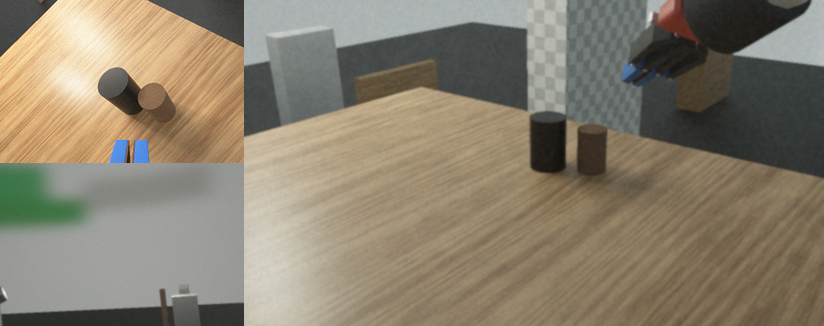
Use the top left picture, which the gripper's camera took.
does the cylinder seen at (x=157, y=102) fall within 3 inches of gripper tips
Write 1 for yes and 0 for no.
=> 0
